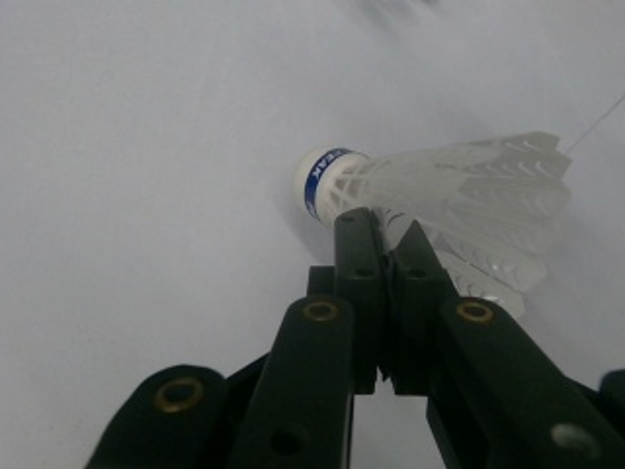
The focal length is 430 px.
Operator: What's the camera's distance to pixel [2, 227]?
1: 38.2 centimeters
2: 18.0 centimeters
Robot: 2
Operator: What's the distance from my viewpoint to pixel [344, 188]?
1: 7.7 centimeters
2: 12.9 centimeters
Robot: 2
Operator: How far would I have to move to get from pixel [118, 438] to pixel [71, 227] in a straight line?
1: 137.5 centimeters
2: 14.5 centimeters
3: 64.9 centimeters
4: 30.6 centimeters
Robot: 2
